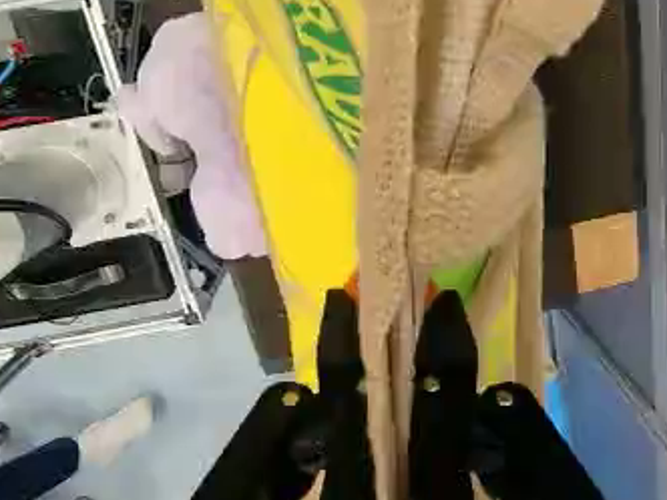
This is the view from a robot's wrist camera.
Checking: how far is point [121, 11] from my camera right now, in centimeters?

About 67.9 centimeters from the camera.

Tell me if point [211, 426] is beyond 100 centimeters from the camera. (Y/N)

Y

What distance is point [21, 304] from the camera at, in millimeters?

About 875 millimeters.

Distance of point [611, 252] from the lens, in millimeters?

Roughly 684 millimeters from the viewpoint.

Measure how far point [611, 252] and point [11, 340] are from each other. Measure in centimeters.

Best guess: 97.3 centimeters.

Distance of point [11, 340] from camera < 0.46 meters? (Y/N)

N

